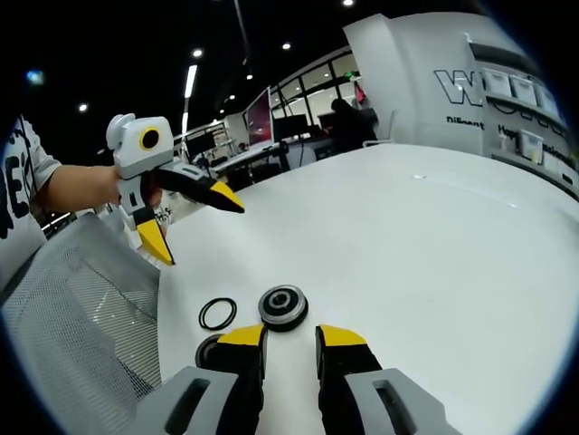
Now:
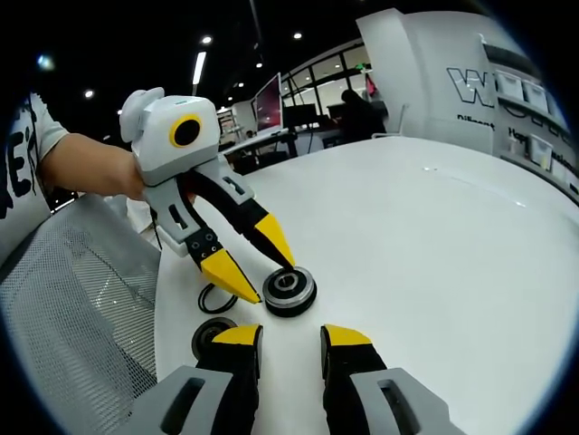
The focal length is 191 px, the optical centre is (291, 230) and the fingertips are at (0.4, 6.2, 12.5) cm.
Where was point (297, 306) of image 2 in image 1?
[290, 321]
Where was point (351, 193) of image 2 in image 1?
[342, 206]
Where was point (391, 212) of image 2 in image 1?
[381, 224]
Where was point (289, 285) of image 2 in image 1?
[282, 302]
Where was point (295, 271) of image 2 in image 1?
[287, 289]
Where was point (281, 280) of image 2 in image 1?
[275, 298]
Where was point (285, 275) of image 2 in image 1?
[278, 293]
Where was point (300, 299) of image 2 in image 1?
[293, 315]
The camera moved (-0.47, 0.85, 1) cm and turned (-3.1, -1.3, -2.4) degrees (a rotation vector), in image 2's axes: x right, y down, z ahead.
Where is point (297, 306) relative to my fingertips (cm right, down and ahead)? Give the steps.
In image 1: (290, 321)
Lens distortion: small
Without the rotation = (290, 321) rotated by (3.1, 1.3, 2.4) degrees = (291, 309)
Parallax in x = 291 − 297 = -6 px, too small to triangulate
Estimated depth ≈ 13.3 cm
Right of the camera ≈ 0.4 cm
Down from the camera ≈ 5.6 cm
Offset = (right, down, depth) − fingertips = (0.4, 5.6, 13.3) − (0.4, 6.2, 12.5) = (0.0, -0.6, 0.8) cm
If I closed now, would that point be between the fingertips? maybe
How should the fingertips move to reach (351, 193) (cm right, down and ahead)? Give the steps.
In image 1: (342, 206)
Lens distortion: small
Without the rotation = (342, 206) rotated by (3.1, 1.3, 2.4) degrees = (348, 198)
Parallax in y = 198 − 193 = 5 px, too small to triangulate
Estimated depth ≈ 31.4 cm
Right of the camera ≈ 10.3 cm
Down from the camera ≈ -6.3 cm
Offset = (right, down, depth) − fingertips = (10.3, -6.3, 31.4) − (0.4, 6.2, 12.5) = (9.9, -12.5, 18.9) cm
If I closed now, would that point be between the fingertips? no
